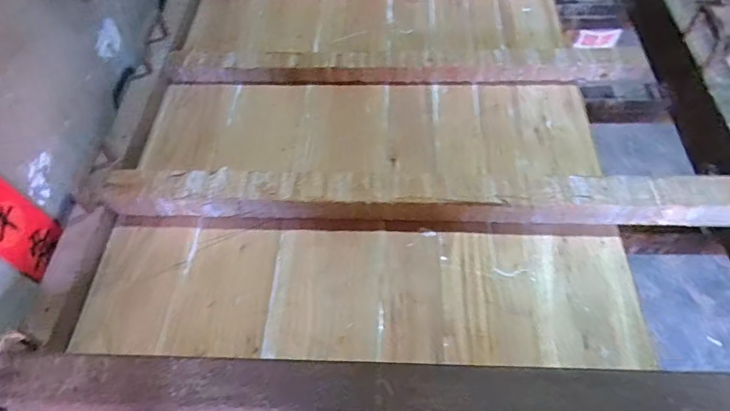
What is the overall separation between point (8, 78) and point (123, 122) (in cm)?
19.3

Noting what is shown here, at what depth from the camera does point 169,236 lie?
0.740 m

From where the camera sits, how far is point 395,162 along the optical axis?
81.0cm

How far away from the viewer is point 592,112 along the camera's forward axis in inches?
38.63

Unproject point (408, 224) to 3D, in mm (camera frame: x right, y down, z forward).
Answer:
(71, 31, 749)

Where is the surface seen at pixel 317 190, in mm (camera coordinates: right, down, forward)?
(-75, -23, 717)

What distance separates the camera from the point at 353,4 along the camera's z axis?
40.97 inches

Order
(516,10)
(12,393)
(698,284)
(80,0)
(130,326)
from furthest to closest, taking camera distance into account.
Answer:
(698,284), (516,10), (80,0), (130,326), (12,393)

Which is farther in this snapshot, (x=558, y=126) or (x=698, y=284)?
(x=698, y=284)

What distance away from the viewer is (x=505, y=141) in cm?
83.8

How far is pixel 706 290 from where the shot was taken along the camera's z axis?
142.2cm

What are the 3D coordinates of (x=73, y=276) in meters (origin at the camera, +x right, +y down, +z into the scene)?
(-0.438, 0.107, 0.675)

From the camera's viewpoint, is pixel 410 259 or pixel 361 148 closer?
pixel 410 259

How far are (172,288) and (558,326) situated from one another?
22.60 inches

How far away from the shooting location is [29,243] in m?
0.698

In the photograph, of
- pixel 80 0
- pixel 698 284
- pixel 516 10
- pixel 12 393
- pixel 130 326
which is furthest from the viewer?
pixel 698 284

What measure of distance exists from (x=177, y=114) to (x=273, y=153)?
0.233 m

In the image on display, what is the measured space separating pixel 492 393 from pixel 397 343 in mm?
161

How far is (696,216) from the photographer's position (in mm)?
707

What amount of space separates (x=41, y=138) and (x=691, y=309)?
171.5 cm

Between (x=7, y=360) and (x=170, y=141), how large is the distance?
1.429ft

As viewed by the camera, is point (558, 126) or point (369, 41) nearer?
point (558, 126)

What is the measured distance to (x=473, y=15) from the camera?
102.3cm
